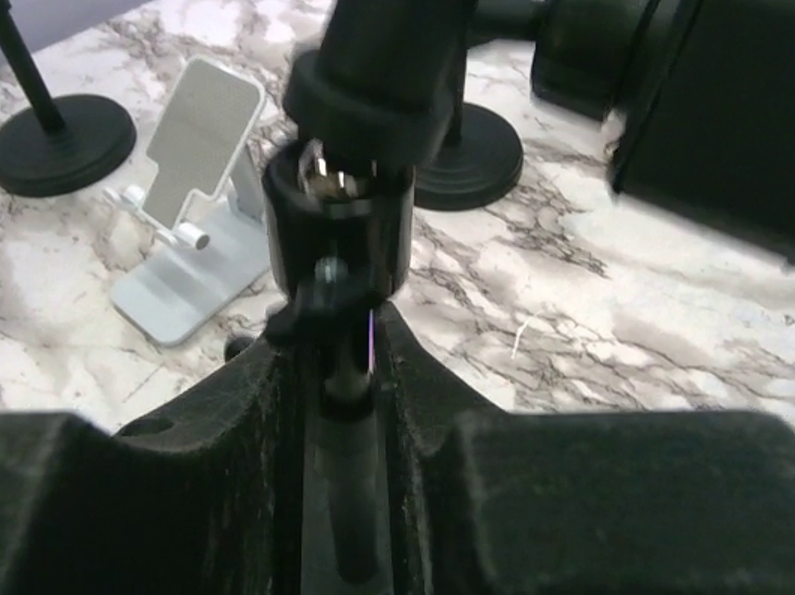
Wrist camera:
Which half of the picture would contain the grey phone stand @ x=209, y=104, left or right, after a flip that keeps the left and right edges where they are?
left

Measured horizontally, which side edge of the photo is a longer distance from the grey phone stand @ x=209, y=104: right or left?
right

